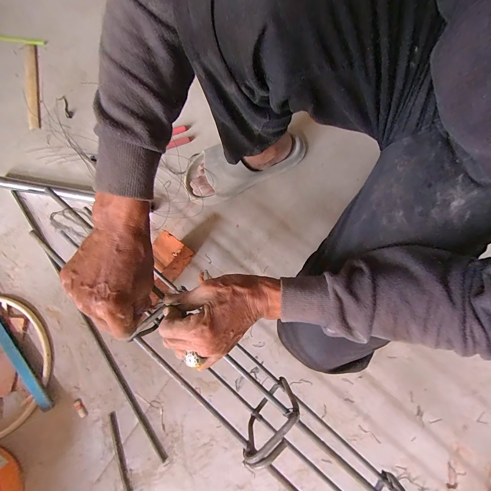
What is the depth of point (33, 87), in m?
0.607
